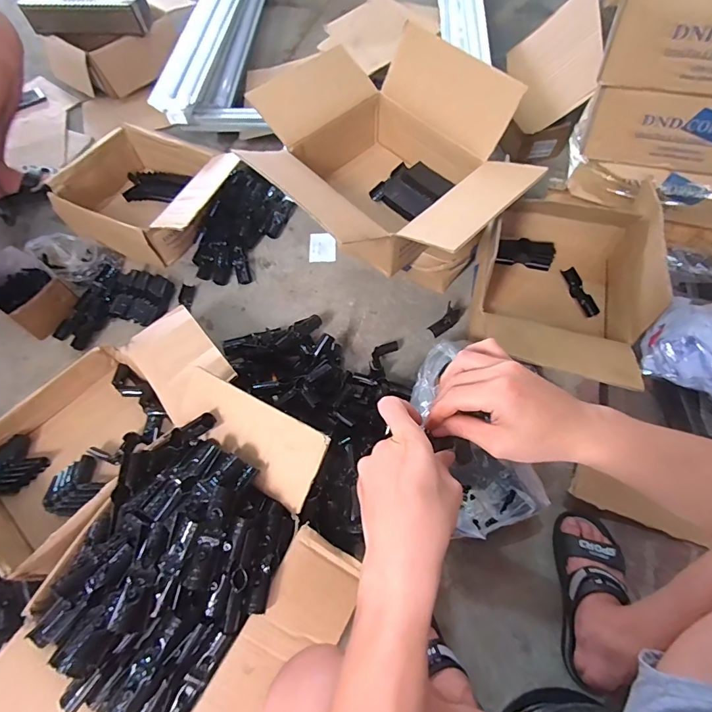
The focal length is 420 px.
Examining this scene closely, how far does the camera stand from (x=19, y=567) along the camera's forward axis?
0.643 metres

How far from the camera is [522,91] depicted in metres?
0.746

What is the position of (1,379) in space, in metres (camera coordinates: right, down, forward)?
(-0.791, 0.052, 0.943)

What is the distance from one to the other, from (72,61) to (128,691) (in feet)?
5.601

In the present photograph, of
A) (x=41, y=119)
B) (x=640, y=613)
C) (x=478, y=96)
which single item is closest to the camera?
(x=640, y=613)

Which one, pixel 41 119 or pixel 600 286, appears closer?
pixel 600 286

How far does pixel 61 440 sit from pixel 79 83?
125.1 centimetres

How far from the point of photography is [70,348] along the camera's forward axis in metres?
0.966

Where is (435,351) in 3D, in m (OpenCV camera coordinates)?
(0.151, -0.009, 0.796)

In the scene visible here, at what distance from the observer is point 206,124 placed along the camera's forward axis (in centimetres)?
116.8

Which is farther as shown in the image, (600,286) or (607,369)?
(600,286)

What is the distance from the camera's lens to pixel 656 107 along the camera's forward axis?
0.692 meters

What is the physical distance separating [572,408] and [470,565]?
1.592 ft

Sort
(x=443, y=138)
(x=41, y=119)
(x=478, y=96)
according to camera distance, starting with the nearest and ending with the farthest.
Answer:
(x=478, y=96), (x=443, y=138), (x=41, y=119)

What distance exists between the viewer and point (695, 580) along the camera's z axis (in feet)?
1.660

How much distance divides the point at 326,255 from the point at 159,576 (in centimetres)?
78.0

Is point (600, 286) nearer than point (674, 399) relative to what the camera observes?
No

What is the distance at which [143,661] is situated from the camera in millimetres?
526

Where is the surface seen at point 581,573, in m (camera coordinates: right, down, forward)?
(0.355, 0.343, 0.654)

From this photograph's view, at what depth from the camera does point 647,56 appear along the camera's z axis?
2.086 ft

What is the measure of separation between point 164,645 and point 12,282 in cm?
98.4

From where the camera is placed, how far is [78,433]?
84.0 centimetres

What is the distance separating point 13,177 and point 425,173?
1096mm
